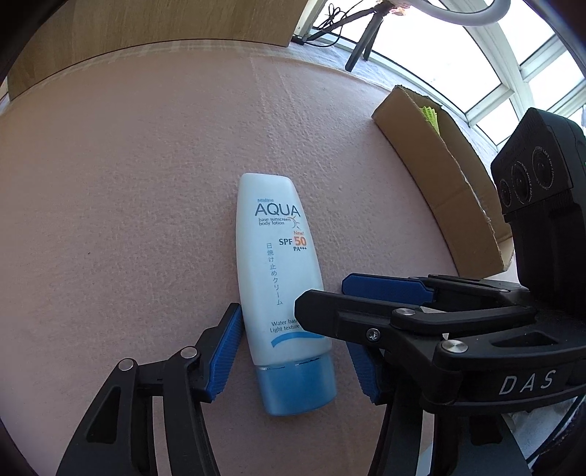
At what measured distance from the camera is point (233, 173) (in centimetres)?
15.9

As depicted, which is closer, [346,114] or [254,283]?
[254,283]

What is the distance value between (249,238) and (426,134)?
243mm

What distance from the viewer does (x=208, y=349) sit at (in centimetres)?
8.2

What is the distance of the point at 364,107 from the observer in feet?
0.90

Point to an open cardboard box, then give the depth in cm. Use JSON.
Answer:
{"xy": [439, 175], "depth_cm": 21.9}

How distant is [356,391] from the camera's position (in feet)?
0.46

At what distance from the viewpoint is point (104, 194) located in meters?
0.12

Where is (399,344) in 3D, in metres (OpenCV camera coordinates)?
(0.035, 0.031, 0.064)

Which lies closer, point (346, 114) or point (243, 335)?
point (243, 335)

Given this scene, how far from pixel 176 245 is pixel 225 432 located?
12.3 centimetres

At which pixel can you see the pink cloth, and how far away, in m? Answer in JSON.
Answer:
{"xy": [146, 183], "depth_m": 0.131}

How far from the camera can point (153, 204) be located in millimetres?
129

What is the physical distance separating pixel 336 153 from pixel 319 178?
4.5 cm

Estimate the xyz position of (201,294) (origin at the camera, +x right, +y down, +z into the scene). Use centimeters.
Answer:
(-5.6, 2.7, 12.5)

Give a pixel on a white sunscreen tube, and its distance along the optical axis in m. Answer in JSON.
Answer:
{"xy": [278, 264], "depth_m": 0.122}

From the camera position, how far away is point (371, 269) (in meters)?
0.18

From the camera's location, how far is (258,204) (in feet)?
0.44

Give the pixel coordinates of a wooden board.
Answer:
(164, 29)

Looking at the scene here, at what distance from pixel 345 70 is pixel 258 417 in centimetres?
50.2
